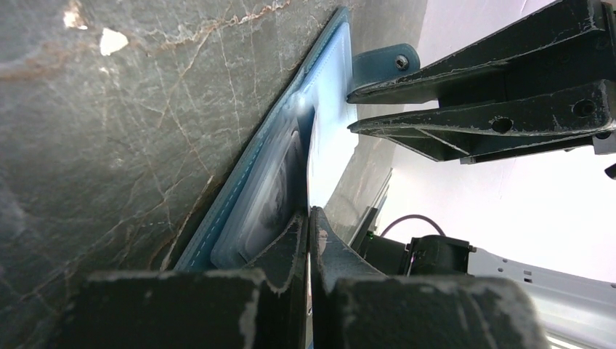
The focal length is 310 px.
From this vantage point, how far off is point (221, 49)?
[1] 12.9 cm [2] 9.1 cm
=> 2
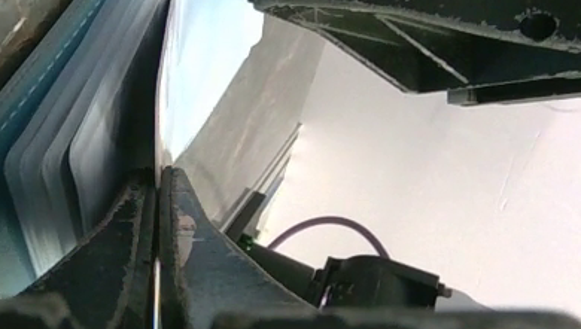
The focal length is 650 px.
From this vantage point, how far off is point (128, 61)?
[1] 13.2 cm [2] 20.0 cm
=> 1
